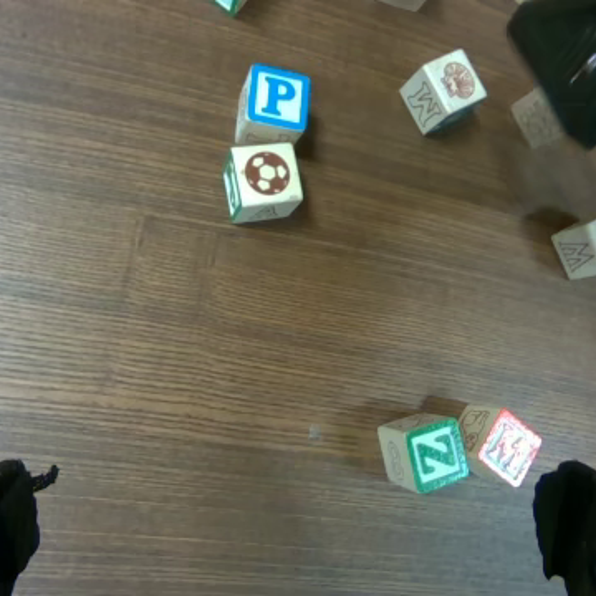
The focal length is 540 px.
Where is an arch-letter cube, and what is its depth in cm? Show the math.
Position in the image: (273, 98)
Opposite edges: (238, 102), (308, 110)
Size in pixels = sqrt((308 - 238)^2 + (110 - 102)^2) = 70 px
True size ≈ 3.4 cm
Depth = focal length * true size / size in pixels = 540 * 3.4 / 70 = 26.2 cm
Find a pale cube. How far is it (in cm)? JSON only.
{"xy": [595, 245], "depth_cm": 30.4}
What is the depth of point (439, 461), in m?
0.257
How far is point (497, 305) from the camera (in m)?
0.314
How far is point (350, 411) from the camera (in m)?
0.280
